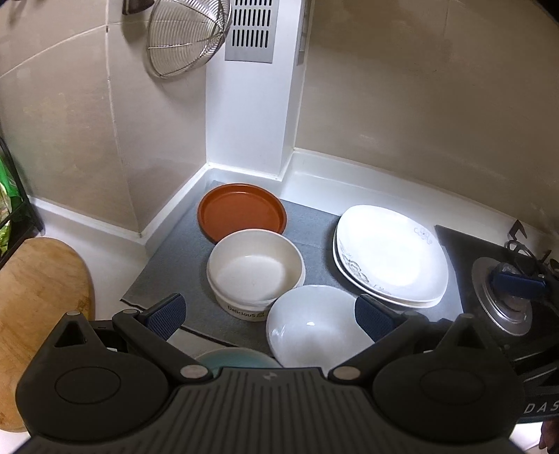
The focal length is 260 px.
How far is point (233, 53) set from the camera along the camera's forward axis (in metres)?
0.338

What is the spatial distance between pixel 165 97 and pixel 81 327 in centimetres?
31.5

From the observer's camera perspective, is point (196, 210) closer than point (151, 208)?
No

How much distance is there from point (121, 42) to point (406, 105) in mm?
519

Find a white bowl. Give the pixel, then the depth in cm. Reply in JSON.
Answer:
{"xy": [314, 324], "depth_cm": 29.3}

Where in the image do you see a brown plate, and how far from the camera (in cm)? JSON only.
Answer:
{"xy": [241, 213], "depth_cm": 44.6}

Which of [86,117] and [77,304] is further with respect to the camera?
[77,304]

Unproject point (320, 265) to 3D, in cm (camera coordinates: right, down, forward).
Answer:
(7.3, 4.9, 39.0)

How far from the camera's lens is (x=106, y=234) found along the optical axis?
33.2cm

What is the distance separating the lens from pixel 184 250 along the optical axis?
37.2 centimetres

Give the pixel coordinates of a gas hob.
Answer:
(506,297)

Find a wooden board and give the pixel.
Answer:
(38, 297)

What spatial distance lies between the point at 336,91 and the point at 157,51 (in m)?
0.377

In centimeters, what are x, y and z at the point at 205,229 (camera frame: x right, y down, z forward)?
(-10.5, -0.6, 39.5)

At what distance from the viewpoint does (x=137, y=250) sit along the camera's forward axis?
0.334 meters

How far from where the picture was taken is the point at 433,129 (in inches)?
18.08

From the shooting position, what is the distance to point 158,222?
1.160 feet

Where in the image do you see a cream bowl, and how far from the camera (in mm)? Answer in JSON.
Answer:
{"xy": [254, 272], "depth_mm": 350}

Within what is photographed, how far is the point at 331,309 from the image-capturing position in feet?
0.949

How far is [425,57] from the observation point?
365 millimetres

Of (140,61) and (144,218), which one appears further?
(144,218)

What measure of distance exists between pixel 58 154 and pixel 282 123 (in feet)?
1.185

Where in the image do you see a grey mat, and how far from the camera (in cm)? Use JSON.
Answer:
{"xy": [174, 258], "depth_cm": 35.9}
